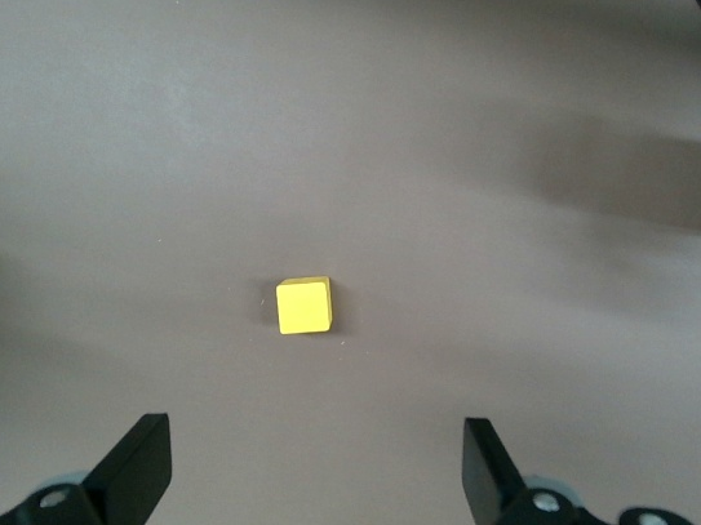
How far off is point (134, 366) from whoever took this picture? Approx. 561 mm.
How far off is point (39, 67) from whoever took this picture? Approx. 532 mm.
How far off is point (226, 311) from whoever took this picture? Approx. 551 mm.
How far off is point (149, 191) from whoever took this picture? Approx. 541 mm.
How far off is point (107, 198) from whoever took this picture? Approx. 543 mm.
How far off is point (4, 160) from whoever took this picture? Approx. 543 mm.
